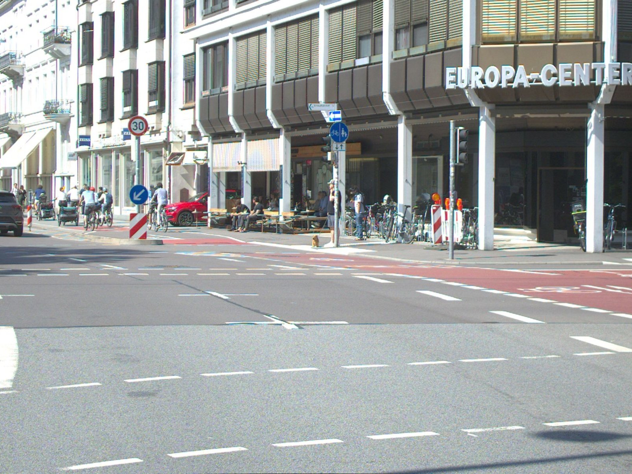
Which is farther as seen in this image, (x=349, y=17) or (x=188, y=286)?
(x=349, y=17)

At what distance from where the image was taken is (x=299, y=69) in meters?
46.6

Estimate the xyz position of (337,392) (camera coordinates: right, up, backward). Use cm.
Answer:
(17, -122, -1072)

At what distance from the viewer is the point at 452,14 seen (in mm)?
36419

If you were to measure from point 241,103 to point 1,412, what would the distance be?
138ft

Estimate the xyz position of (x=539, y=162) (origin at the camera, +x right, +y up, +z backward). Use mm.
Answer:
(6311, 2075, -38230)

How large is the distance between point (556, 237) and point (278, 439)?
3052 centimetres

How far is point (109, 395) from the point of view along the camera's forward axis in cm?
1047

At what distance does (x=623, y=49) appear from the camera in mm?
33459

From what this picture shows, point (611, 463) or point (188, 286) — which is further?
point (188, 286)

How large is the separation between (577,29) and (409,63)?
19.8 feet

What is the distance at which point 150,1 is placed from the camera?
63.6 metres

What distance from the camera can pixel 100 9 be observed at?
72621 mm

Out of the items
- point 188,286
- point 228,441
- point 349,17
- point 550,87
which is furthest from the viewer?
point 349,17

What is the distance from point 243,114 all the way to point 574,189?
1698 cm

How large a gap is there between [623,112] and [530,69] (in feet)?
8.63

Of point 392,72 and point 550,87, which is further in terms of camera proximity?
point 392,72

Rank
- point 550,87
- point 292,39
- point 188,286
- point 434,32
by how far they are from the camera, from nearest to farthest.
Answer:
1. point 188,286
2. point 550,87
3. point 434,32
4. point 292,39

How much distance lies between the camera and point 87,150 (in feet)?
248

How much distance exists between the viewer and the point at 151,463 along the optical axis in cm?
797

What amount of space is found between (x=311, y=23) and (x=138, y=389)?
35.7 meters

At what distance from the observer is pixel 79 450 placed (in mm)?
8343

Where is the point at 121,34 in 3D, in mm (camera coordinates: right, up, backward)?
(-9848, 10213, -68559)
